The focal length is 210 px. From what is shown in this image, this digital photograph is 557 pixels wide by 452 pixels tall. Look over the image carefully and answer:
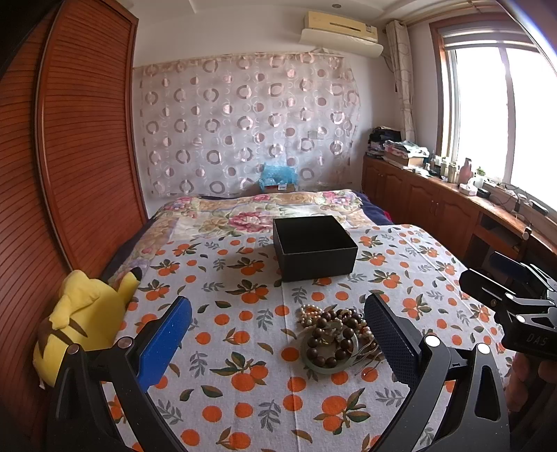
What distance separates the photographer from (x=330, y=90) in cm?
177.8

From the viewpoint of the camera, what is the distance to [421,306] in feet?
0.931

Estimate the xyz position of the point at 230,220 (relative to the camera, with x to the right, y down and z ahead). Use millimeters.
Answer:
(-281, -95, 1245)

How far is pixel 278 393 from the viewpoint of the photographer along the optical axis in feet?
0.620

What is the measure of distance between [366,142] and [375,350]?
2.396m

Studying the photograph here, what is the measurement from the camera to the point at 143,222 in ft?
3.919

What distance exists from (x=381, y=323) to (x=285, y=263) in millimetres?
246

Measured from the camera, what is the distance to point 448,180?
4.313 ft

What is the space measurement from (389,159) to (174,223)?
1.928 m

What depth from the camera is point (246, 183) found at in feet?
7.146

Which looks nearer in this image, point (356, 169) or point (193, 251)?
point (193, 251)

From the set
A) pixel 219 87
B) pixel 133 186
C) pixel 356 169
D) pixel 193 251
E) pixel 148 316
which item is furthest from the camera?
pixel 356 169

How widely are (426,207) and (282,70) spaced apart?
1813 mm

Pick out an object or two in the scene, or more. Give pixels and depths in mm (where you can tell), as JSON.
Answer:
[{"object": "floral quilt", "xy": [244, 209], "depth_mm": 1378}, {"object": "orange-print cloth", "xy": [244, 376], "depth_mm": 208}, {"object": "yellow plush toy", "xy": [84, 323]}, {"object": "black box", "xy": [315, 247]}, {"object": "wooden wardrobe", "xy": [70, 156]}]

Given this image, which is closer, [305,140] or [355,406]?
[355,406]

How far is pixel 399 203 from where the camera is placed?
1.710 meters

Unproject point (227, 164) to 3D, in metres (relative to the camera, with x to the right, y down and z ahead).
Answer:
(-0.512, -0.730, 2.041)

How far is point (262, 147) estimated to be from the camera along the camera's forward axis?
2.037 metres
